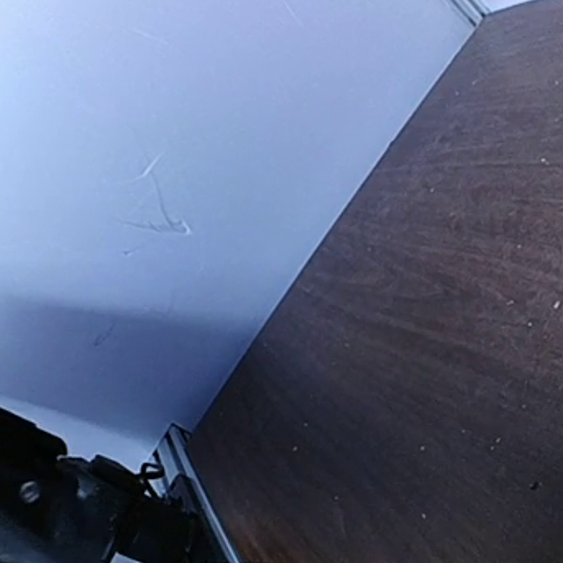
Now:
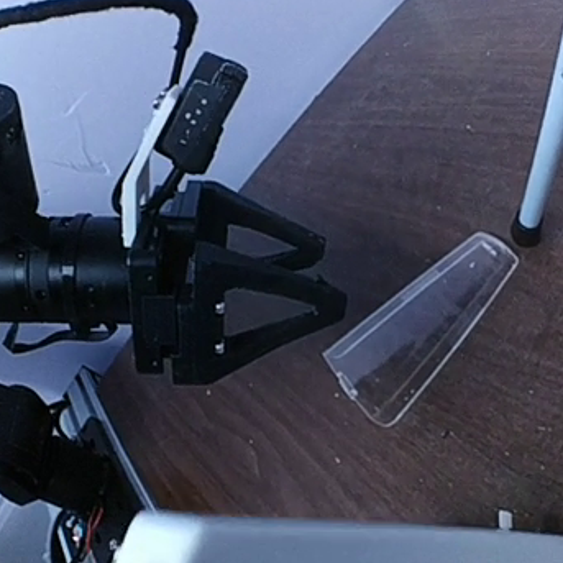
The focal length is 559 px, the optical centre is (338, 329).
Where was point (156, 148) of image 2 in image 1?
moved
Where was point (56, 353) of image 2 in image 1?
[146, 409]
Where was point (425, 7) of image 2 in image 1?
[490, 42]
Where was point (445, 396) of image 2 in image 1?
[533, 444]
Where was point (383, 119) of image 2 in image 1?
[458, 159]
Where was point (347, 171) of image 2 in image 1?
[425, 216]
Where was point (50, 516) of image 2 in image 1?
out of view
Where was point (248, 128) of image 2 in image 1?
[326, 180]
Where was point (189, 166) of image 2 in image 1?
moved
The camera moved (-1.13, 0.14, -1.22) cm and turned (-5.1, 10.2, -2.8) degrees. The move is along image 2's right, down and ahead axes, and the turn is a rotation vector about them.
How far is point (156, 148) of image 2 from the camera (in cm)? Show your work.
Match in image 1: it moved, so can't triangulate
Depth: about 23.1 cm
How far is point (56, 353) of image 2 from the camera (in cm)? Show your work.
Match in image 1: (146, 409)
Lens distortion: too large to triangulate
Depth: about 63.8 cm
